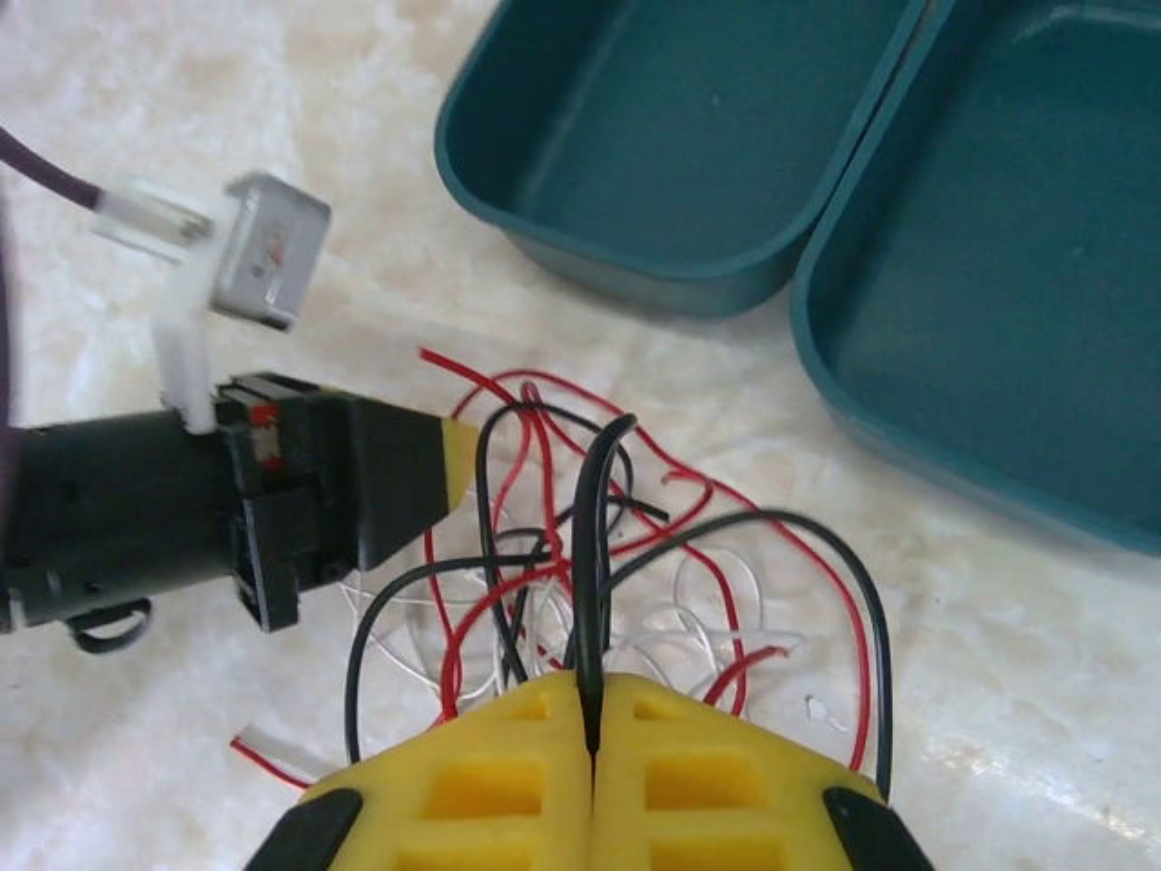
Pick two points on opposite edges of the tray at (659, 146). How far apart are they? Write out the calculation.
Physical size ≈ 15.7 cm
Opposite edges: (438, 157), (849, 157)
Apparent size = 849 - 438 = 411 px
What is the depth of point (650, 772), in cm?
7.0
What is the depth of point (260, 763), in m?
0.306
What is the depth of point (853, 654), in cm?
26.1
